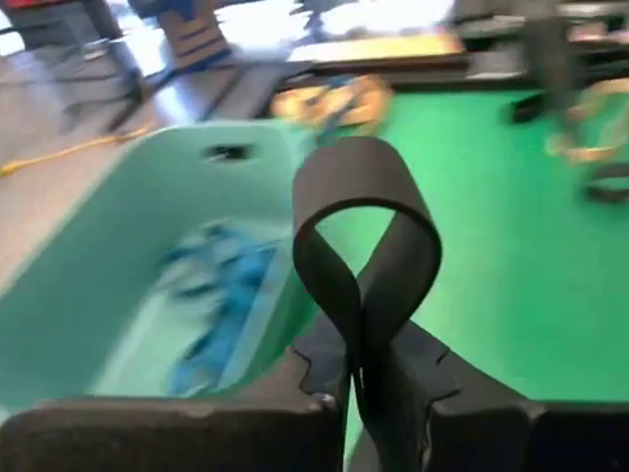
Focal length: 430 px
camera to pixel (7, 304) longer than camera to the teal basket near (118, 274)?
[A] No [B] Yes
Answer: A
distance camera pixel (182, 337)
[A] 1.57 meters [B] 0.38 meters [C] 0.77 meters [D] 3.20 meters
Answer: B
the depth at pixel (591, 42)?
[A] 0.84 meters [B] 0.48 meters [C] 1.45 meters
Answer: B
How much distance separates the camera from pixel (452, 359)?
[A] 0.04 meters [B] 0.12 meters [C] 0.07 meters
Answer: C
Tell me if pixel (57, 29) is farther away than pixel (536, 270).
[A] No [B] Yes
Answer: B
